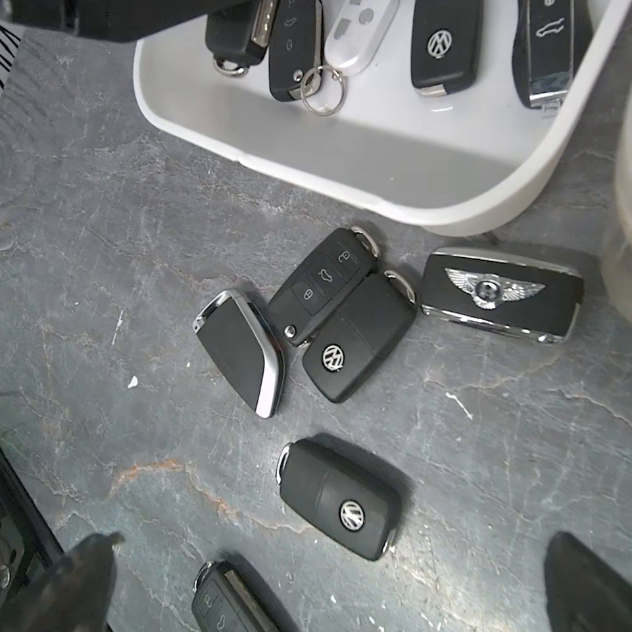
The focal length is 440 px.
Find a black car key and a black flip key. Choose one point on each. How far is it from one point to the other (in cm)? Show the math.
Black car key: at (327, 489), depth ≈ 21.8 cm
Black flip key: at (358, 336), depth ≈ 22.3 cm
Gap in the image plane ≈ 7.2 cm
Depth gap = 22.3 − 21.8 = 0.5 cm
Straight-line distance = √(gap in the image plane² + depth gap²) = √(7.2² + 0.5²) = 7.2 cm
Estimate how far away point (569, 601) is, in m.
0.085
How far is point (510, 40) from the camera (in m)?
0.219
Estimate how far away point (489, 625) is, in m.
0.190
